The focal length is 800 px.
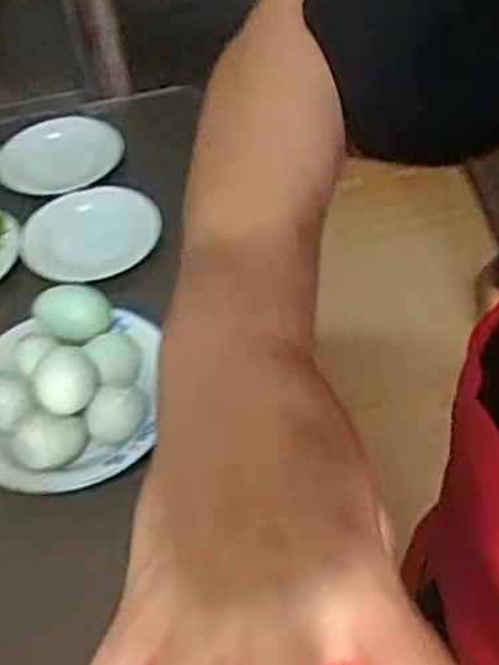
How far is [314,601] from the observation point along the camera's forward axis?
0.199m

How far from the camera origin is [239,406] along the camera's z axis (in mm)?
243

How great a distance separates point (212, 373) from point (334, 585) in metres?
0.078

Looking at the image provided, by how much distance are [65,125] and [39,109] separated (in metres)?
0.573

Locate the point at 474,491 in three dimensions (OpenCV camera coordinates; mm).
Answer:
(73, 51, 261)

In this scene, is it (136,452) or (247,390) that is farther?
(136,452)

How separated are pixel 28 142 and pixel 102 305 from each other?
277mm

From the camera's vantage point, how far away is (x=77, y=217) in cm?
73.8

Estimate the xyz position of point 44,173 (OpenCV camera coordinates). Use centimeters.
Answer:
(-19.9, -15.5, 76.7)

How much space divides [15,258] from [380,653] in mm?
588

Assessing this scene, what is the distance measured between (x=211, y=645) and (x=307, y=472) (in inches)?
2.09

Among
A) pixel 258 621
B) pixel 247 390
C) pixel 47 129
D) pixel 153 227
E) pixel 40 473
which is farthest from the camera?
pixel 47 129

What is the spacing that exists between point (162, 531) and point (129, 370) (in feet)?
1.254

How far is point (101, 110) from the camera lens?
2.834ft

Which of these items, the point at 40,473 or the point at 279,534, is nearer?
the point at 279,534

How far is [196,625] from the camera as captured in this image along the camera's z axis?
199 millimetres

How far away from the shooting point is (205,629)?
0.197 meters

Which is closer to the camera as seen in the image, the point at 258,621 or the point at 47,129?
the point at 258,621

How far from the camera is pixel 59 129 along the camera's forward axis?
0.812 meters

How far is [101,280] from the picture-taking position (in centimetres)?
69.4

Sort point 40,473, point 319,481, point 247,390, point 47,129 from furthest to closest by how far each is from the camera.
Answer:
point 47,129 → point 40,473 → point 247,390 → point 319,481

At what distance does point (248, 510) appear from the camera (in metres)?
0.217

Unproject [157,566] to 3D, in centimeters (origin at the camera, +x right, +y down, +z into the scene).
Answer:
(-2.5, 6.2, 21.6)
